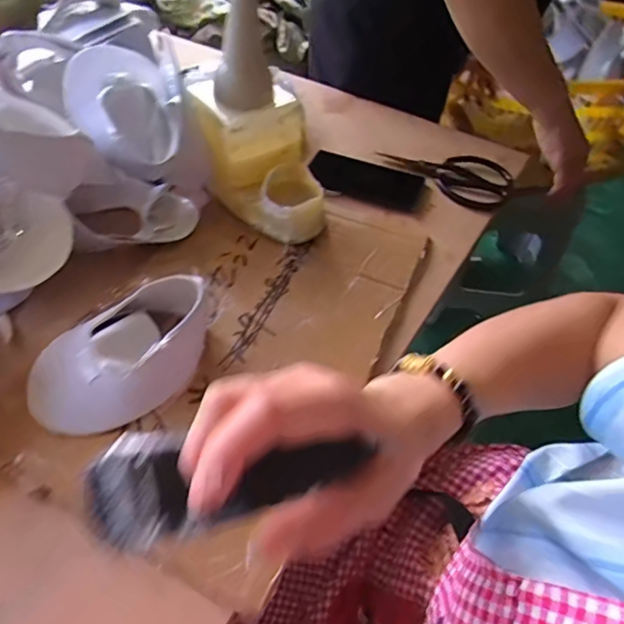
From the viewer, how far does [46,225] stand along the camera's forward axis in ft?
1.464

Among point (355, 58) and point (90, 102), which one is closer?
point (90, 102)

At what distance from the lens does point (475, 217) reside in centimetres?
63.3

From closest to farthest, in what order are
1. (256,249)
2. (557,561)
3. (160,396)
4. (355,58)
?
(557,561) → (160,396) → (256,249) → (355,58)

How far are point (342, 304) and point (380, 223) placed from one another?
0.148 meters

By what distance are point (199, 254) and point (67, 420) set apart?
0.228 m

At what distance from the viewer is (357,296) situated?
535 millimetres

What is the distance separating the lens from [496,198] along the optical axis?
65.4 cm

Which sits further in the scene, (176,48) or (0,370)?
(176,48)

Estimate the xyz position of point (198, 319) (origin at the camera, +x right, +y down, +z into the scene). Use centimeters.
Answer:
(-11.4, 0.7, 49.7)

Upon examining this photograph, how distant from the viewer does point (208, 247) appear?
56.6cm

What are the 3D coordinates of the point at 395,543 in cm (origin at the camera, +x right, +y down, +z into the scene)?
(8.0, 22.4, 50.3)

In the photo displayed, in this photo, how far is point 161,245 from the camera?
0.560m

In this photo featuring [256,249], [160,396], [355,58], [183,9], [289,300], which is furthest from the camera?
[183,9]

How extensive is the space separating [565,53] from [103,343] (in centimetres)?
120.4

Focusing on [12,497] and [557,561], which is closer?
[557,561]

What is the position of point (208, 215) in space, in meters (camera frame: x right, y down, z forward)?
(-0.125, -0.117, 0.592)

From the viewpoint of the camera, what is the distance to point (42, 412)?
41.2 centimetres

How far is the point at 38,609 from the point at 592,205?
179.8 centimetres

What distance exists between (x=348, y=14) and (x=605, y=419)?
0.728 metres

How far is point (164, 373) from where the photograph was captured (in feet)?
1.477

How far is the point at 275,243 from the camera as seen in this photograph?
0.576 meters

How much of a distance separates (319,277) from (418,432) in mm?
302
